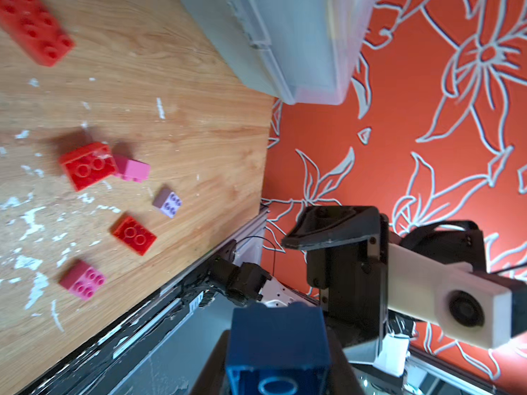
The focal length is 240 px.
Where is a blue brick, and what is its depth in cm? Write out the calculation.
Location: (255, 365)
Edges: (226, 359), (330, 357)
Size in the image = √((330 − 226)² + (359 − 357)²) = 104 px
Physical size ≈ 3.2 cm
Depth = focal length × physical size / size in the image = 240 × 3.2 / 104 = 7.4 cm
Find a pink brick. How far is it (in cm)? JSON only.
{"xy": [82, 280], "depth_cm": 28.4}
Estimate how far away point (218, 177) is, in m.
0.517
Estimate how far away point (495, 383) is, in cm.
68.9
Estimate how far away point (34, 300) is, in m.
0.261
